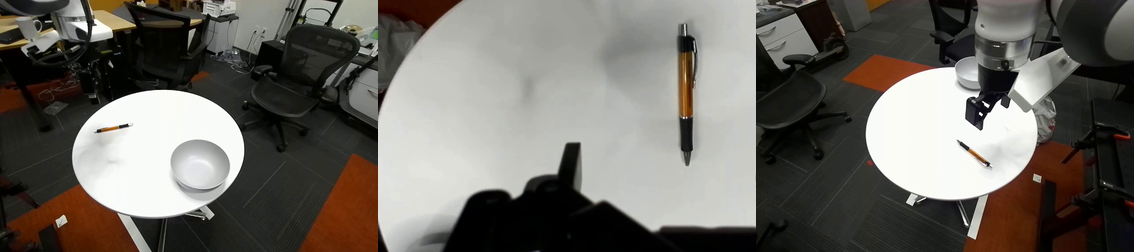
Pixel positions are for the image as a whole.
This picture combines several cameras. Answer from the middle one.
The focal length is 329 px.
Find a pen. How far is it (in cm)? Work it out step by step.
Location: (686, 85)
Endpoints: (687, 24), (689, 161)
Size in the image = √((689 - 687)² + (161 - 24)²) = 137 px
Actual size ≈ 13.7 cm
Distance from the camera = focal length × actual size / size in the image = 329 × 13.7 / 137 = 32.9 cm
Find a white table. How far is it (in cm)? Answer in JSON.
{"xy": [470, 108], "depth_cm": 33.8}
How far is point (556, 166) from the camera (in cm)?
35.2
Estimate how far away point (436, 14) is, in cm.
106.1
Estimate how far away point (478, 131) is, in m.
0.346
